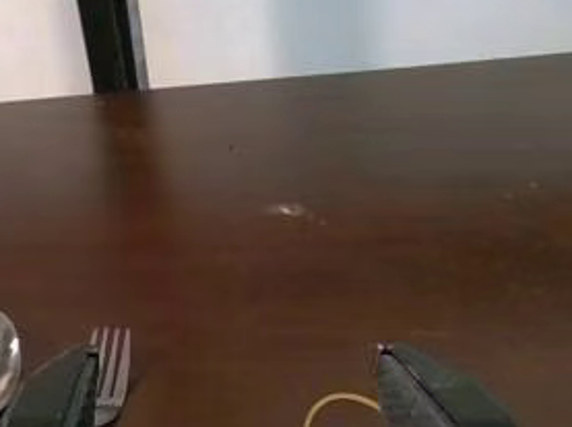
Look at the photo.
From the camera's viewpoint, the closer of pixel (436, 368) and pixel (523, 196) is pixel (436, 368).
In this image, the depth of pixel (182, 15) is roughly 82.0 cm.
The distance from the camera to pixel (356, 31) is 82.5 cm.
